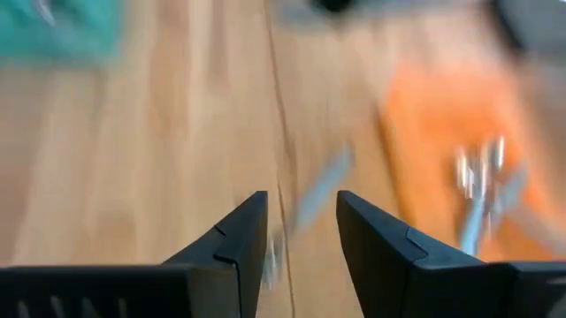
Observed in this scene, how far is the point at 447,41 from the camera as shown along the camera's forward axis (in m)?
0.38

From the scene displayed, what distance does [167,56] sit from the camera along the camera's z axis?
1.016 ft

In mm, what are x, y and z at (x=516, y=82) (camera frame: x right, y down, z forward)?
(300, -100, 367)

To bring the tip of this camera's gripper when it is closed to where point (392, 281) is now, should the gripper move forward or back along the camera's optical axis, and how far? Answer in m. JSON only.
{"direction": "back", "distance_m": 0.041}

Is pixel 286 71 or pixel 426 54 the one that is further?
pixel 426 54

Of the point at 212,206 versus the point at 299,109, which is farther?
the point at 299,109

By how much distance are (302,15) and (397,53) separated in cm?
12.8

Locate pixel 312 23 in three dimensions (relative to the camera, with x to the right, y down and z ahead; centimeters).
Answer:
(3.7, -17.0, 35.7)

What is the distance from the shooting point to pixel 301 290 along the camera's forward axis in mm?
246

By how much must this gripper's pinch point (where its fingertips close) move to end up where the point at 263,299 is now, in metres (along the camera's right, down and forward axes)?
(-0.026, 0.098, 0.130)

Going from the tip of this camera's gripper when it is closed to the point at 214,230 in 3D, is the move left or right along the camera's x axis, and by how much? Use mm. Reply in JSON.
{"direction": "left", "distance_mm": 28}

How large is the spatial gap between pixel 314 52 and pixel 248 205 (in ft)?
0.95

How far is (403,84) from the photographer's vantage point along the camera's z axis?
342 millimetres

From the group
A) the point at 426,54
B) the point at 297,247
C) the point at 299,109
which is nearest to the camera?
the point at 297,247

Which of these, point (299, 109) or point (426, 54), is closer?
point (299, 109)

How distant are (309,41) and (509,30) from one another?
11.72 inches

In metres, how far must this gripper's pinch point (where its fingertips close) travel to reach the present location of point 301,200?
0.17

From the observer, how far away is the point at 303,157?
29.0 cm

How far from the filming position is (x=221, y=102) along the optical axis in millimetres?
299

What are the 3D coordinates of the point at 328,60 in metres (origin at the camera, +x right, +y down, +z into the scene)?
(0.054, -0.117, 0.339)

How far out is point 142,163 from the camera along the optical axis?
26.5 cm

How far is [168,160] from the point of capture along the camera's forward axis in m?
0.27

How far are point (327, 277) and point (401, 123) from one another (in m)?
0.18

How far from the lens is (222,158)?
10.93 inches

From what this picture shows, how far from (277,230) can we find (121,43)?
257 mm

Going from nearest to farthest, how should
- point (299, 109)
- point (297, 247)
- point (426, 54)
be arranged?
point (297, 247)
point (299, 109)
point (426, 54)

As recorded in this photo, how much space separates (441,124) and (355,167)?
12.3cm
